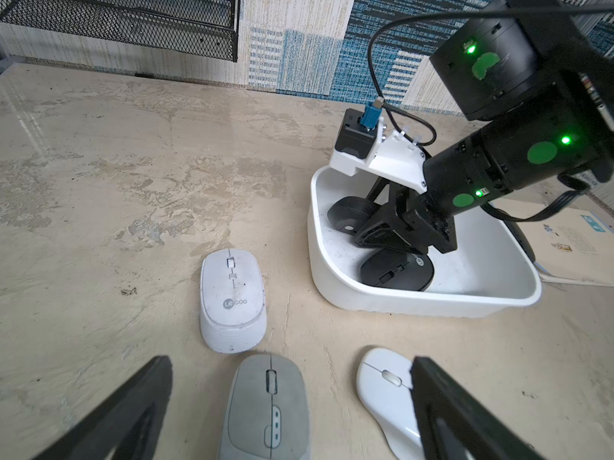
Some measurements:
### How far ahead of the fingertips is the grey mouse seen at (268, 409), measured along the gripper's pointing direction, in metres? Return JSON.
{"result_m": 0.041}

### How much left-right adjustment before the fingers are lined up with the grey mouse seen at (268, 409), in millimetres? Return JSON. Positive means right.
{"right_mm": -18}

